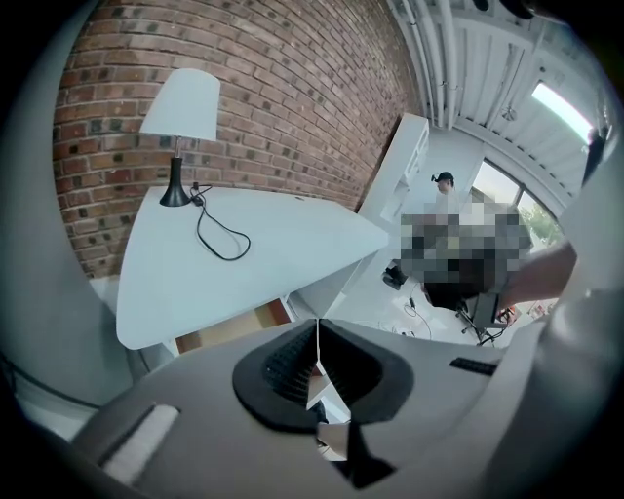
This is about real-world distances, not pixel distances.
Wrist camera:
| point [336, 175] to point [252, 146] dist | 72.8 centimetres |
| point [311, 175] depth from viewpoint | 94.1 centimetres |
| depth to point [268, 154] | 65.3 centimetres |
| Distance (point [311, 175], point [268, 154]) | 35.7 centimetres |
